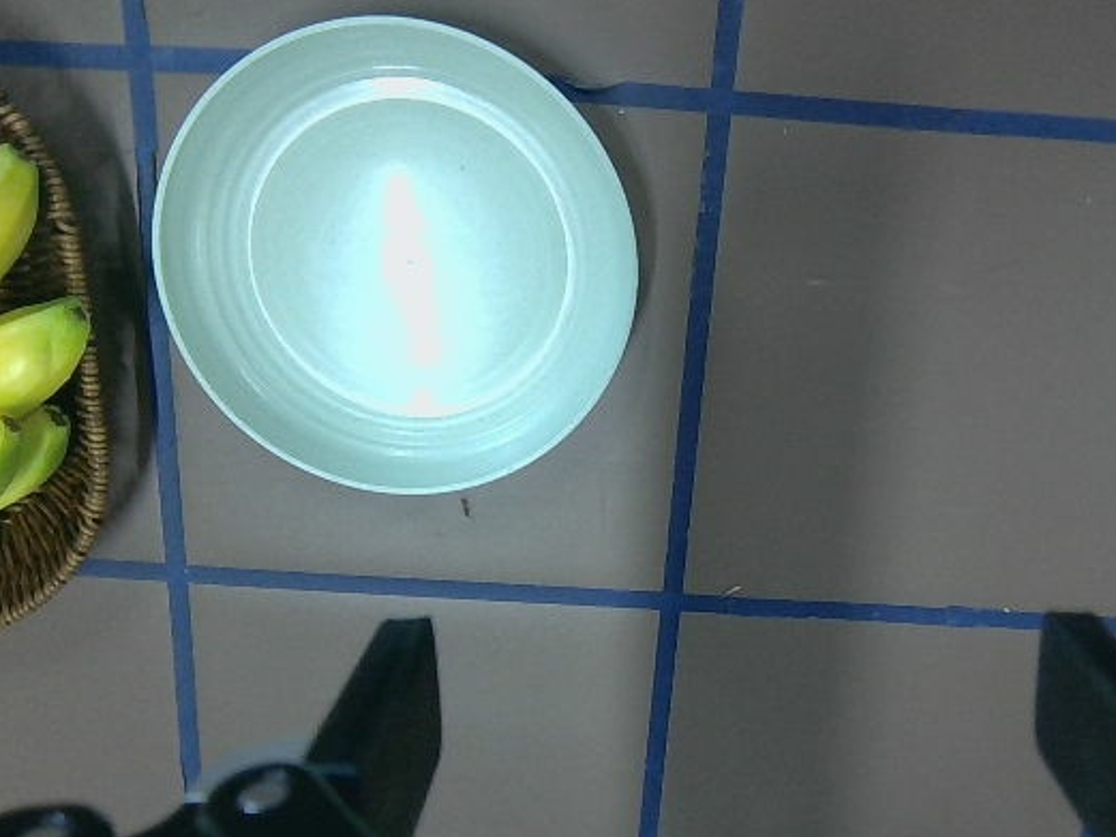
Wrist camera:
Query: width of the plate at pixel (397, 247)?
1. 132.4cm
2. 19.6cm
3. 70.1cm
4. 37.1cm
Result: 2
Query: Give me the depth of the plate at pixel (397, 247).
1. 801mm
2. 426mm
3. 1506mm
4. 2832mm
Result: 2
